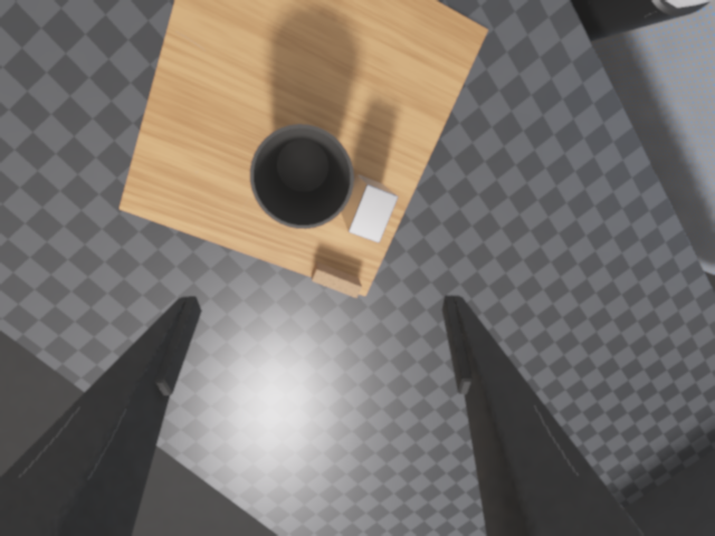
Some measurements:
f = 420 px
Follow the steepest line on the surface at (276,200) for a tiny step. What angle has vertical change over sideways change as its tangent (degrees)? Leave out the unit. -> 83
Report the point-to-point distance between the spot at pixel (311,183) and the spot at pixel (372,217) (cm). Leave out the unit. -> 10
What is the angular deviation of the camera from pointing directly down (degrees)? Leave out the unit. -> 20
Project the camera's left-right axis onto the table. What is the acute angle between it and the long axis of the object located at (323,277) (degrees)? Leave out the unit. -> 25
